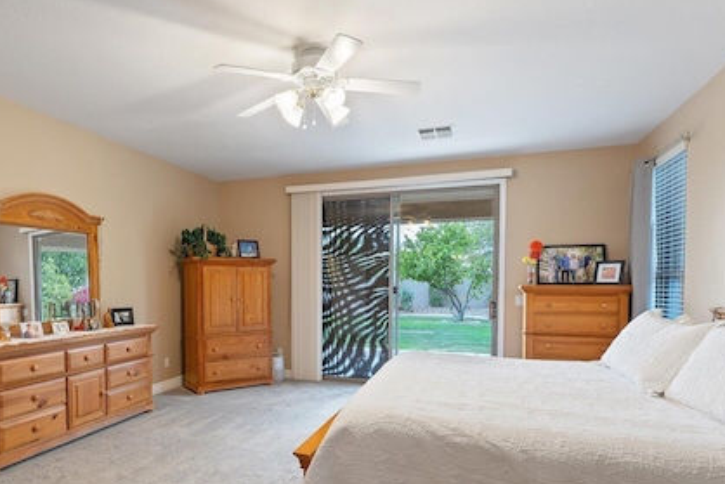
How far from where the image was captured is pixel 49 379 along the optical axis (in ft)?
9.52

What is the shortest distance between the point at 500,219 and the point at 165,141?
140 inches

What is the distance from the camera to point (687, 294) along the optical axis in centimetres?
373

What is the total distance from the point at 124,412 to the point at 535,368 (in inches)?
127

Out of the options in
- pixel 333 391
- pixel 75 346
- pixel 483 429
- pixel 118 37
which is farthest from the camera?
pixel 333 391

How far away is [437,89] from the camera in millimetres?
3460

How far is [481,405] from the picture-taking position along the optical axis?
1.99 m

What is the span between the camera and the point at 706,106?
11.7 ft

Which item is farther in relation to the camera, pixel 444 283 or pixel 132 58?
pixel 444 283

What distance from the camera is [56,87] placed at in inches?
119

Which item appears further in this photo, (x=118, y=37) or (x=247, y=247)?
(x=247, y=247)

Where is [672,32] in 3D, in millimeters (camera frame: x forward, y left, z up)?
(2870, -1587, 1077)

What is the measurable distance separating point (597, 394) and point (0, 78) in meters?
3.97

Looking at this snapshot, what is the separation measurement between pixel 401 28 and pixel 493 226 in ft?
10.5

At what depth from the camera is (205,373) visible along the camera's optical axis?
4.64 metres

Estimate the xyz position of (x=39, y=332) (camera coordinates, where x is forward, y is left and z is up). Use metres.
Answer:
(3.16, 2.50, -0.69)

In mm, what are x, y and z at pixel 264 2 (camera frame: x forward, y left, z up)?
(2284, 489, 1124)

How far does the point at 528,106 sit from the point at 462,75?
2.82 ft

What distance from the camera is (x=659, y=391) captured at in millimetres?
2310

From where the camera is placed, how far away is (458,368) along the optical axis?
9.23 feet

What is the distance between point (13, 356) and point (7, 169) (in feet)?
4.73

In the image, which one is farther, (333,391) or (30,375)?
(333,391)

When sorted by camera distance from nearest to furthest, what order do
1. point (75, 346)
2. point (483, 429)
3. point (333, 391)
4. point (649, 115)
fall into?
point (483, 429) → point (75, 346) → point (649, 115) → point (333, 391)
